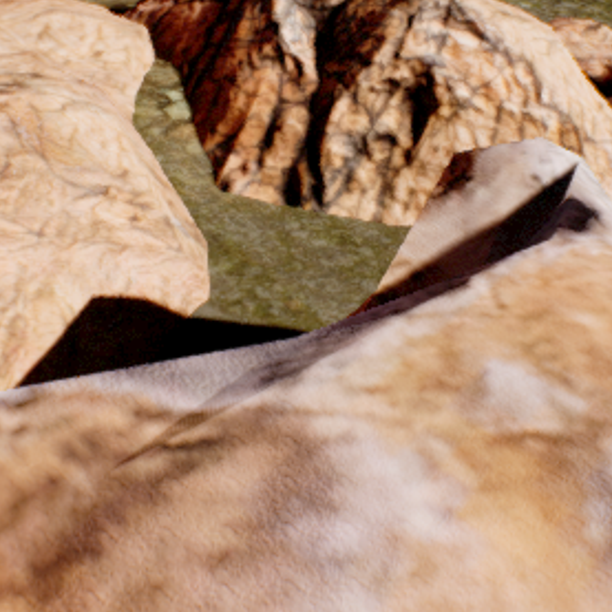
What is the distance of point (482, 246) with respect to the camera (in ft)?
24.3

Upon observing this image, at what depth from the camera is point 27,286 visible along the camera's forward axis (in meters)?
12.3

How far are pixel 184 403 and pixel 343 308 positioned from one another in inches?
436

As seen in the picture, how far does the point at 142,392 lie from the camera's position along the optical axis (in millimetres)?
4086

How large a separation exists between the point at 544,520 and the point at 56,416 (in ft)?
7.93

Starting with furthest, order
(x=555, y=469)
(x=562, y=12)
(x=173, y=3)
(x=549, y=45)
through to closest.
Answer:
(x=562, y=12)
(x=173, y=3)
(x=549, y=45)
(x=555, y=469)

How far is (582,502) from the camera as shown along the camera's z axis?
11.9ft

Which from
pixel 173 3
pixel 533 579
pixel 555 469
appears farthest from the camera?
pixel 173 3

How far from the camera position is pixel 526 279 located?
546 centimetres

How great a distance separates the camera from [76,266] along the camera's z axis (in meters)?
13.2

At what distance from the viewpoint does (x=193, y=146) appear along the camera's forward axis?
19.6 m

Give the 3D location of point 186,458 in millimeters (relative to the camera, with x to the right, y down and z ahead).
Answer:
(-575, 706, 3724)

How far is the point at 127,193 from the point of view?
1501 cm

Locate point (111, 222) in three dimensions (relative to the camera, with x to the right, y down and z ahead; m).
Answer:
(-3.88, -1.78, 14.36)

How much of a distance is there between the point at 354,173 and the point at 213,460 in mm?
15532

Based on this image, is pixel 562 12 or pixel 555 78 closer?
pixel 555 78

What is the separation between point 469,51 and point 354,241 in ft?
20.8

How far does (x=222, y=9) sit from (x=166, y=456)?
20.7 m

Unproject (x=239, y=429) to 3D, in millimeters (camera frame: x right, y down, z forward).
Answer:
(-335, 604, 3913)

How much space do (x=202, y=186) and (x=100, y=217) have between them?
4.94 metres

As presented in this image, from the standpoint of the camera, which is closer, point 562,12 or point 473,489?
point 473,489

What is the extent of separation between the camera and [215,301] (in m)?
14.8

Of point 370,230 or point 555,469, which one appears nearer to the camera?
point 555,469
